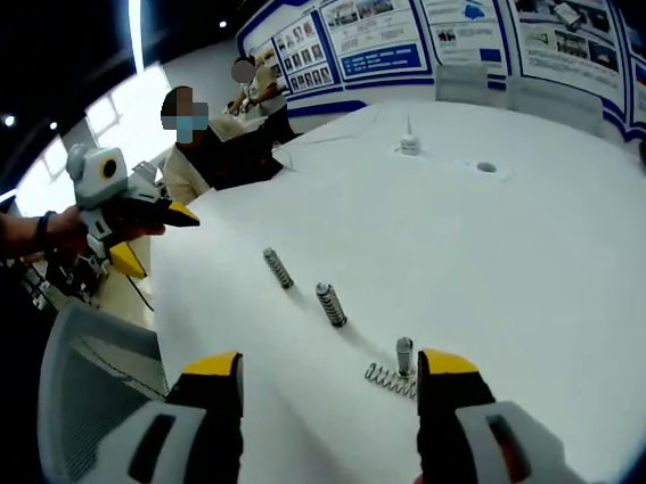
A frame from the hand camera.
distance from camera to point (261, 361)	218 mm
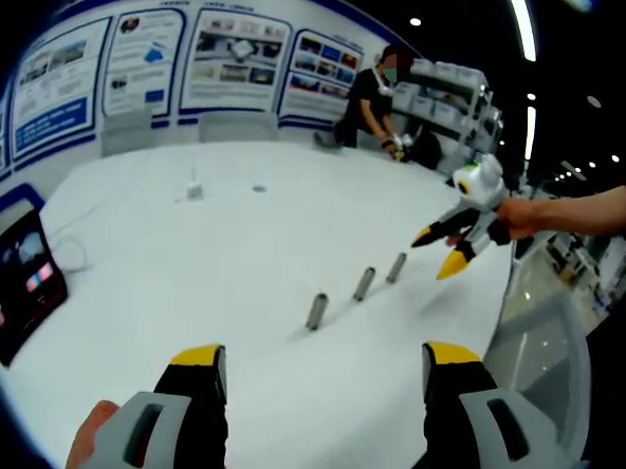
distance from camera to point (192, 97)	1515 mm
